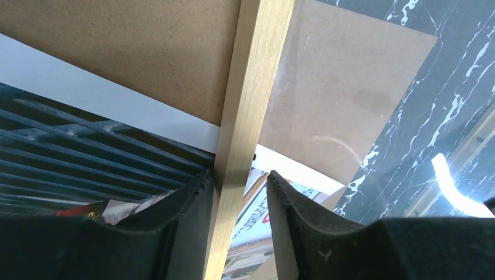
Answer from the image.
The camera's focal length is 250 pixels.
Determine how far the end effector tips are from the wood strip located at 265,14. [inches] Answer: Distance is 3.4 in.
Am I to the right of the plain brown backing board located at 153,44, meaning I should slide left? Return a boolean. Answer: true
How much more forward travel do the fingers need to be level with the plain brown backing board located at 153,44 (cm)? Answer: Something like 0.9 cm.
